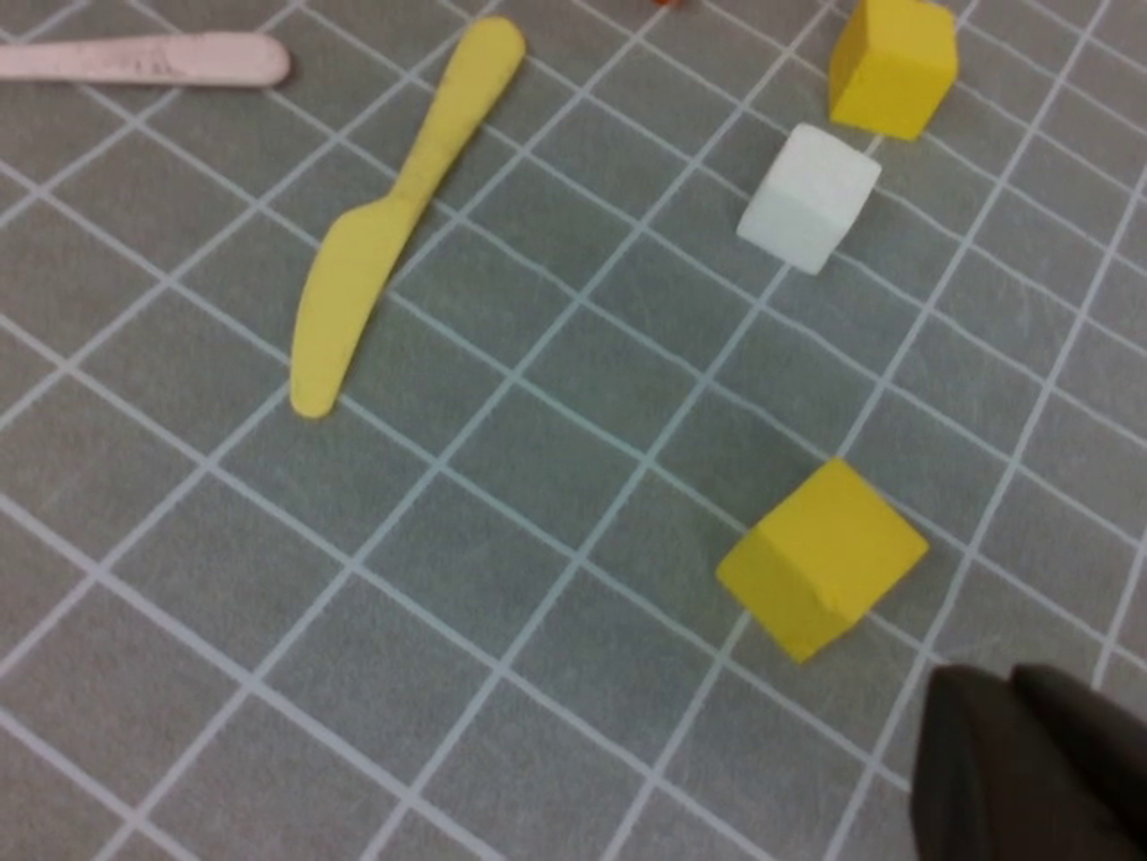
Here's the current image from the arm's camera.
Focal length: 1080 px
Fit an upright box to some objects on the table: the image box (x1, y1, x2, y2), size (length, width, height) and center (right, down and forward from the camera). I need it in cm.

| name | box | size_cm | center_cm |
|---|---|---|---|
| yellow cube | [717, 459, 928, 662] | [3.6, 3.5, 3.6] | [6.5, 3.7, 29.7] |
| white cube | [737, 124, 882, 274] | [3.4, 3.2, 2.8] | [7.8, -7.6, 37.0] |

